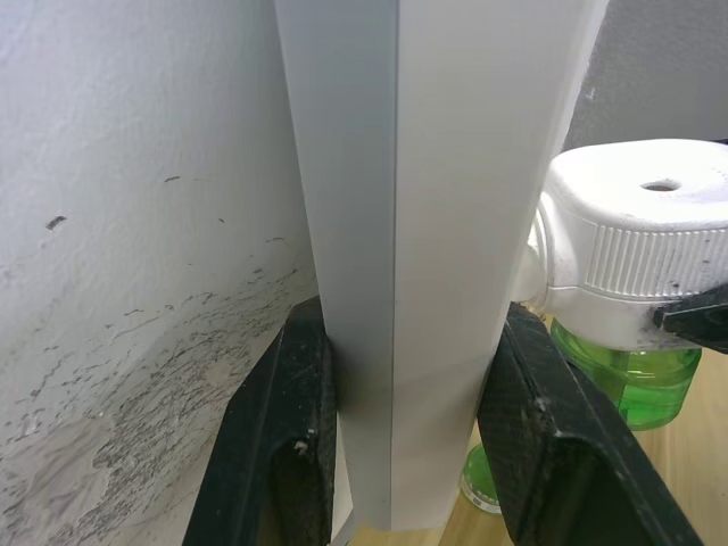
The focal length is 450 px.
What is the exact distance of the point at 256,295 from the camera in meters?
0.109

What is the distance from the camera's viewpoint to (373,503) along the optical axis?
0.346 ft

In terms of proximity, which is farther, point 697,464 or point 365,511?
point 697,464

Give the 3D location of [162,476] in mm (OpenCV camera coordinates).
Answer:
(-46, 48, 104)

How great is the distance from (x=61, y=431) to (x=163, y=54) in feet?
0.222

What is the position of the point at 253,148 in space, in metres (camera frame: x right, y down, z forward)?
(-0.022, -0.025, 0.093)

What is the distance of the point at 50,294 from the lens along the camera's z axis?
0.068 meters

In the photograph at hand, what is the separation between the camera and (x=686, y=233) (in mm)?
89

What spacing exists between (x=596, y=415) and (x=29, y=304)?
82 mm

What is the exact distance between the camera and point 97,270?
73 mm

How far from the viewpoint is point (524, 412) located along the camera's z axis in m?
0.060

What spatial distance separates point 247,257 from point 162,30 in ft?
0.155

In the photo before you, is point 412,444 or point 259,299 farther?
point 259,299

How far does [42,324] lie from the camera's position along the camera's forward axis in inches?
2.71

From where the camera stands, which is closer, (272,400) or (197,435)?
(272,400)

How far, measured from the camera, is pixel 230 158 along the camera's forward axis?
8.9 centimetres

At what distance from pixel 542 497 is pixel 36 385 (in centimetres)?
7.9

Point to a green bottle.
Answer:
(622,380)
